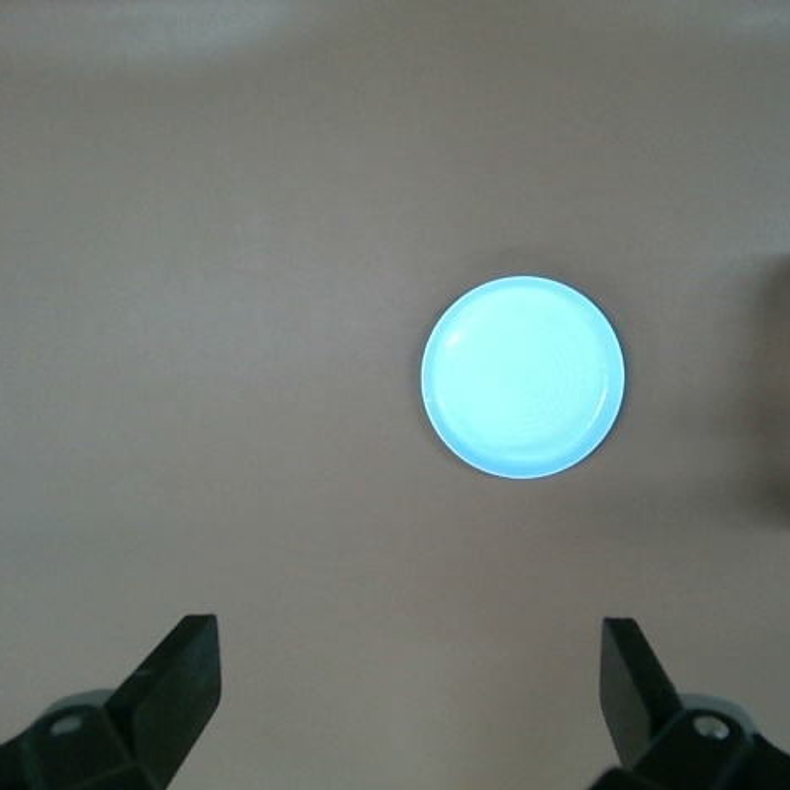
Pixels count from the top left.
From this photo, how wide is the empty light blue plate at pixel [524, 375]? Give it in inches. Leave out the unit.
7.4
